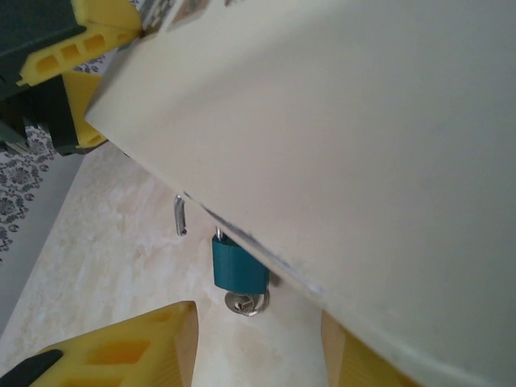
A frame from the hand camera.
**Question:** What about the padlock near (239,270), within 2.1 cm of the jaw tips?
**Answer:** Nope

